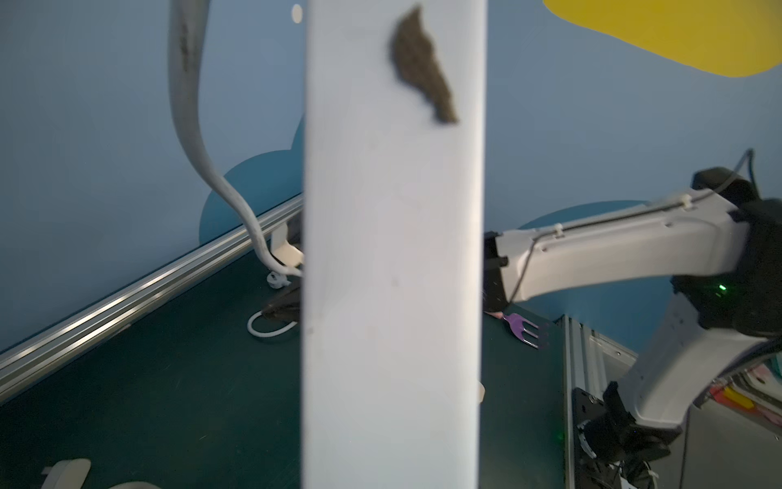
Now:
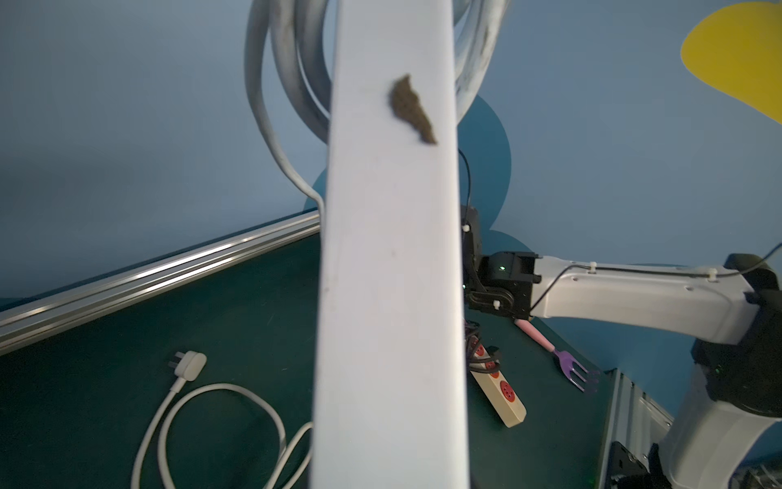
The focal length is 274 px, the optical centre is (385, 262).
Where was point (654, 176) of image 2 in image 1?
[550, 124]
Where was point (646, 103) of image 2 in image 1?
[525, 55]
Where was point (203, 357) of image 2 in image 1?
[84, 462]
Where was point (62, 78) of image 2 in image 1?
out of view
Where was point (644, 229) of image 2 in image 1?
[554, 177]
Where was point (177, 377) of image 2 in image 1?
out of view
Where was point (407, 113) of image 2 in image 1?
moved
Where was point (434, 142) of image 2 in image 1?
moved
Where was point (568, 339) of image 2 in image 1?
hidden
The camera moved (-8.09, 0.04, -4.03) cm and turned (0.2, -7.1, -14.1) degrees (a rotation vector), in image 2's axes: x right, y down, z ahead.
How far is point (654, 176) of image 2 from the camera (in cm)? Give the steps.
In image 1: (550, 124)
Lens distortion: small, but non-square pixels can throw off triangulation
Depth ≈ 52.2 cm
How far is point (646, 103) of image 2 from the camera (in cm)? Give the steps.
In image 1: (525, 55)
Lens distortion: small, but non-square pixels can throw off triangulation
Depth ≈ 49.5 cm
